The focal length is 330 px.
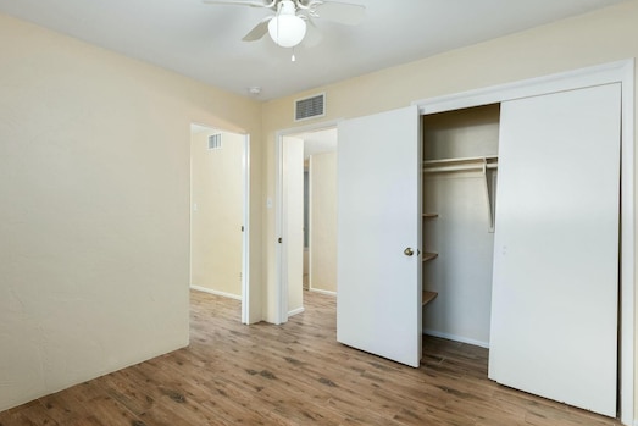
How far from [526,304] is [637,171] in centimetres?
103

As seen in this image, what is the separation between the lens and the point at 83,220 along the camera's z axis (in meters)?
2.38

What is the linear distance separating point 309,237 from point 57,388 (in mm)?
3731

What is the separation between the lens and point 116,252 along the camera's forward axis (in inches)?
101

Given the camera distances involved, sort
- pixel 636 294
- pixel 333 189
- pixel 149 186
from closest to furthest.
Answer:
pixel 636 294
pixel 149 186
pixel 333 189

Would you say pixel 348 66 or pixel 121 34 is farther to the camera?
pixel 348 66

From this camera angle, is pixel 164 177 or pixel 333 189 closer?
pixel 164 177

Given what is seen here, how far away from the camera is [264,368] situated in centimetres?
266

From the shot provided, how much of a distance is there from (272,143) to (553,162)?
8.40 feet

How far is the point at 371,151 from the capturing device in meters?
2.97

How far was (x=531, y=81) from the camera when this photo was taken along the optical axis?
2396 millimetres

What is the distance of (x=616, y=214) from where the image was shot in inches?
83.6

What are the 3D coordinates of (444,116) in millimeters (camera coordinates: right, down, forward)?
(1229, -950, 3407)

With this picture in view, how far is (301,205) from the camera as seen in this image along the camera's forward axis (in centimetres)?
417

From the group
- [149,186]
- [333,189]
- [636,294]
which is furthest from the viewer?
[333,189]

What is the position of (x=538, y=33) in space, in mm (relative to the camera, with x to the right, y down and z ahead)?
(1467, -1205, 2367)

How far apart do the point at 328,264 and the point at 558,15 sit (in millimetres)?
3893

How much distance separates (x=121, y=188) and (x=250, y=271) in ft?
5.27

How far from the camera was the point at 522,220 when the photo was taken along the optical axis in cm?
243

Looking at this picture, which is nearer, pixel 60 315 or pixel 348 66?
pixel 60 315

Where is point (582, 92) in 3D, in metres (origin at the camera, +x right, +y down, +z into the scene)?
(1.67, -0.77, 2.25)

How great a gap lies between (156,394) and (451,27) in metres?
3.22

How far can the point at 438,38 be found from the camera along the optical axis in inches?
97.6
